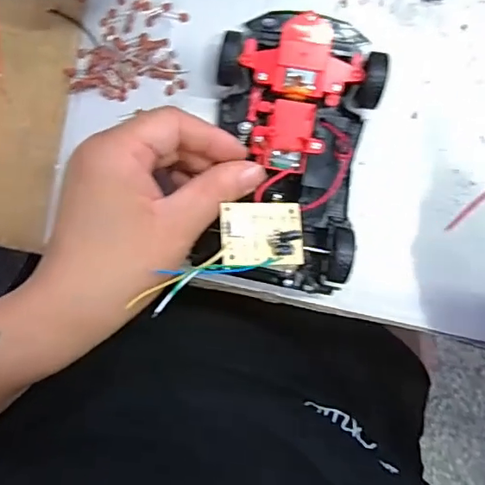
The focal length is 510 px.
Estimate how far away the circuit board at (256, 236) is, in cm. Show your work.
Edges: (220, 235), (302, 235)
Physical span ≈ 3.9 cm
Apparent span = 302 - 220 = 82 px
Depth = focal length × physical span / apparent span = 510 × 3.9 / 82 = 24.3 cm
